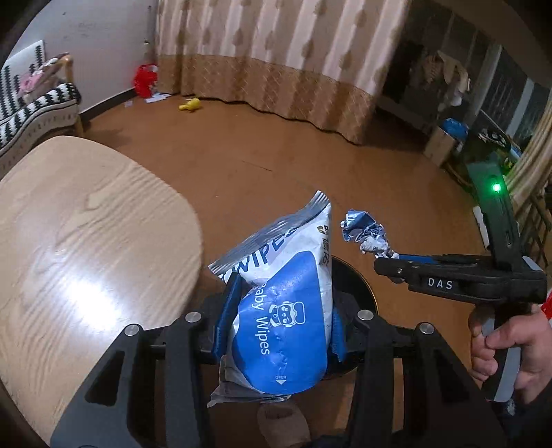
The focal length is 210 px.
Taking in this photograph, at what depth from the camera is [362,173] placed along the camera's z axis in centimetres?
117.0

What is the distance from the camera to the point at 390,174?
126.8cm

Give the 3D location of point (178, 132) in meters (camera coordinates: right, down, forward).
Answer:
(-0.588, -0.541, 1.091)

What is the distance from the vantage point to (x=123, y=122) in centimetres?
111.5

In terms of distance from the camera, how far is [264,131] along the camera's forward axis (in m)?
1.27

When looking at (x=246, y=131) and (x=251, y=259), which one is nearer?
(x=251, y=259)

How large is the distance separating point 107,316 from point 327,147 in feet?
4.55

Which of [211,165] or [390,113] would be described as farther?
[390,113]

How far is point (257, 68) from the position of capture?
4.125 ft

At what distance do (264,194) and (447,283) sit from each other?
79.4 cm

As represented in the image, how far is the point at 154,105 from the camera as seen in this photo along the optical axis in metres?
1.35

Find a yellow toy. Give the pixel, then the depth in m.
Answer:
(190,104), 1.302 m

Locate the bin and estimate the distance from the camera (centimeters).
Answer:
(359, 283), 38.9 centimeters

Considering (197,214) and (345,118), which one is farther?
(345,118)

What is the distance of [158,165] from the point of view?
0.86 m

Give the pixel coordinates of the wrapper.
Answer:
(366, 233)

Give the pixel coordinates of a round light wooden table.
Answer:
(86,248)

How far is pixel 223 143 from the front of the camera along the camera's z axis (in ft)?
3.53

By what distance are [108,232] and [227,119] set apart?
1.38 metres

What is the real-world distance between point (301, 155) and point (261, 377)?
3.849ft

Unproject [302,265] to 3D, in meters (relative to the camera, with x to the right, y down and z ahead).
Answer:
(0.012, 0.019, 0.094)
